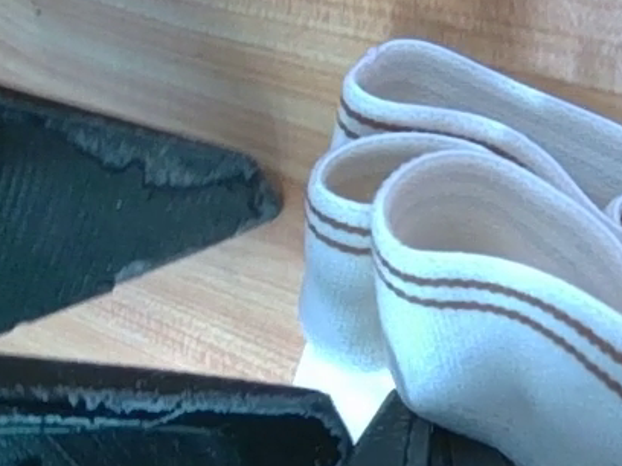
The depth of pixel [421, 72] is 132 mm.
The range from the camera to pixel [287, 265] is 167 mm.
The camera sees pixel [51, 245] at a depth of 157 mm.
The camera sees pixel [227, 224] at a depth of 161 mm.
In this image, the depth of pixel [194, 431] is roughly 107 mm.
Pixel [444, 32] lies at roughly 133 mm from the camera.
